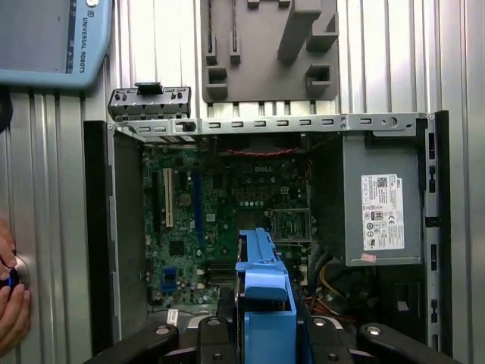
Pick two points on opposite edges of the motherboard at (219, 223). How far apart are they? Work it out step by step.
Physical size ≈ 24.6 cm
Edge pixels: (146, 226), (312, 221)
Size in pixels = √((312 − 146)² + (226 − 221)²) = 166 px
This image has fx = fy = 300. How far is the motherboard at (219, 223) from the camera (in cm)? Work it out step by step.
Depth = focal length × physical size / size in pixels = 300 × 24.6 / 166 = 44.5 cm
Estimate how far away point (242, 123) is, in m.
0.292
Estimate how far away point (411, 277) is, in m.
0.311
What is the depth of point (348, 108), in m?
0.464
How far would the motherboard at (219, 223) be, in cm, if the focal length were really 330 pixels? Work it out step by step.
Depth = focal length × physical size / size in pixels = 330 × 24.6 / 166 = 48.9 cm
